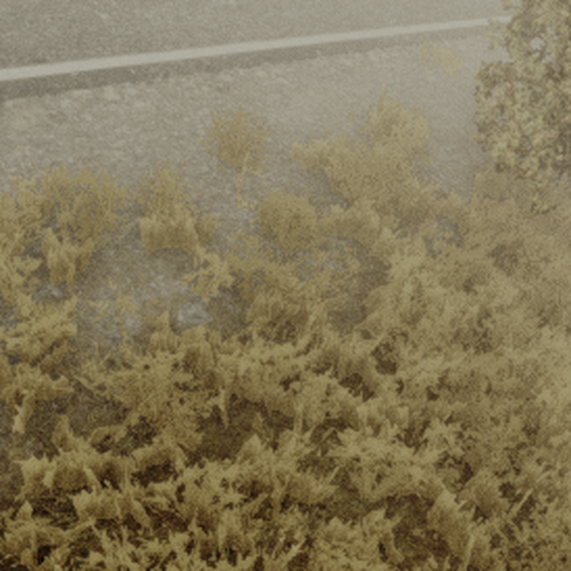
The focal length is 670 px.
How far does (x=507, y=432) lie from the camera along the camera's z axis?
14.0 feet

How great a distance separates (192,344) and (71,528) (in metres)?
1.41

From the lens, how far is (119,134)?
682cm

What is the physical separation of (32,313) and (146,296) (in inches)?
33.3

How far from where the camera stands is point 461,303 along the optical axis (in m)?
5.65

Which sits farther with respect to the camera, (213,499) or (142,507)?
(213,499)

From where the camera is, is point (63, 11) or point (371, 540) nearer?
point (371, 540)

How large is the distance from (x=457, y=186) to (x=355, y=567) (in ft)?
16.2

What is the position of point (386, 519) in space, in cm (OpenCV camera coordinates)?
(65, 149, 404)

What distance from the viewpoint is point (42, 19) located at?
7831 mm

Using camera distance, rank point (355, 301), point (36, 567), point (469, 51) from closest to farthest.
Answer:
1. point (36, 567)
2. point (355, 301)
3. point (469, 51)

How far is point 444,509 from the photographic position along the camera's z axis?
13.7ft

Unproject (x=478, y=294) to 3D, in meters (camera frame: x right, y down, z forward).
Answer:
(1.67, 0.10, 5.60)

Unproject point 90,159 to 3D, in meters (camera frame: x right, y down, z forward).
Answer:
(-1.74, -1.11, 6.40)

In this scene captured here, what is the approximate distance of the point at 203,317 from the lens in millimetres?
5196

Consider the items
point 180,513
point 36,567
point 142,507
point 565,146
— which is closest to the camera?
point 36,567

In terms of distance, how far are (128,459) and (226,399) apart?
0.88 m

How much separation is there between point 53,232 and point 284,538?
3133 mm

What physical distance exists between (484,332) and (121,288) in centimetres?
315

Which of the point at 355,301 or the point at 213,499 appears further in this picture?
the point at 355,301

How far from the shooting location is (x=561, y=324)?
19.6 feet

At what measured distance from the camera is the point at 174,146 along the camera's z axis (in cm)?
685

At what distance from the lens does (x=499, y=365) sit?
4.90 meters
